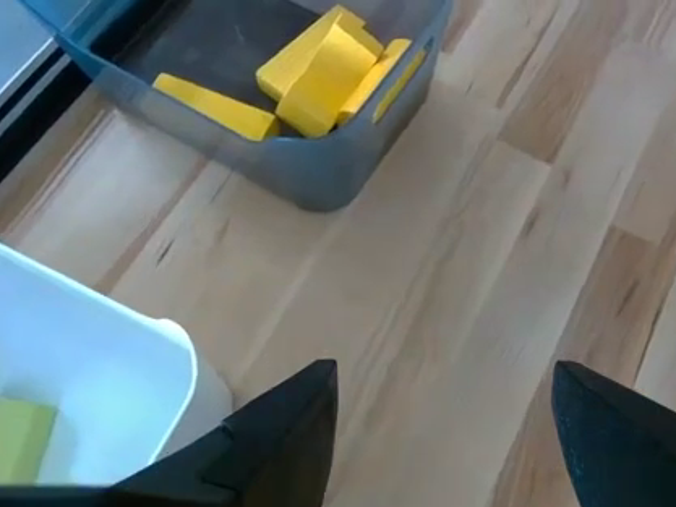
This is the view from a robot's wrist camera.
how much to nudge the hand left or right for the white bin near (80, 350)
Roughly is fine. 17 centimetres to the left.
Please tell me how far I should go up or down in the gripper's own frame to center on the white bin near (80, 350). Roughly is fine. 6 centimetres down.
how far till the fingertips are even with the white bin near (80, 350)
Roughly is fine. 14 centimetres.
